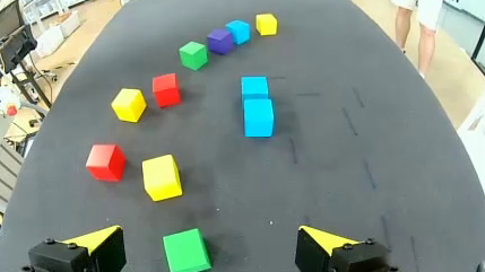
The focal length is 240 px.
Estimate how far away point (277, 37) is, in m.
0.390
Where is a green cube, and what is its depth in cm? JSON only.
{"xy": [184, 247], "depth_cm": 17.1}
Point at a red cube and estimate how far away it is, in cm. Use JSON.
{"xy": [106, 159], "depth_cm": 22.8}
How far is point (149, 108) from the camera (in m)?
0.310
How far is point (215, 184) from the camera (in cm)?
23.5
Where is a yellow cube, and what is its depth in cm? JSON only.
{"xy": [162, 183], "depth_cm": 20.7}
